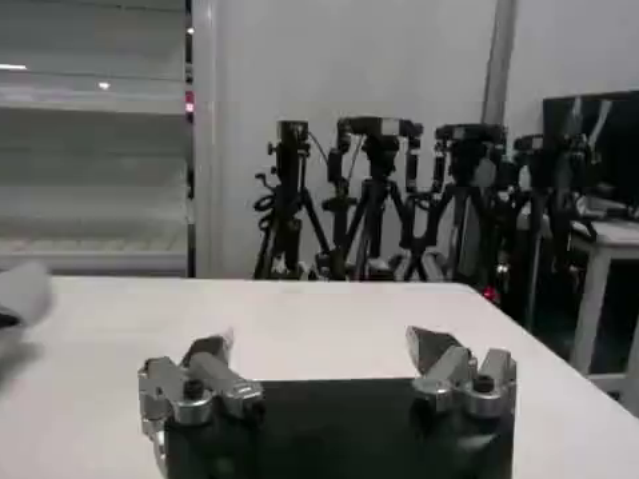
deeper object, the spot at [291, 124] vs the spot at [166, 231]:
the spot at [166, 231]
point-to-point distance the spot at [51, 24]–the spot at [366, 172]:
3.6 ft
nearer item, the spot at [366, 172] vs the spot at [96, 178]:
the spot at [96, 178]
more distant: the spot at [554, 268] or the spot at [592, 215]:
the spot at [592, 215]
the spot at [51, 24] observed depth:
4.2 ft
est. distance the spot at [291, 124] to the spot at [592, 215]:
3.9 ft
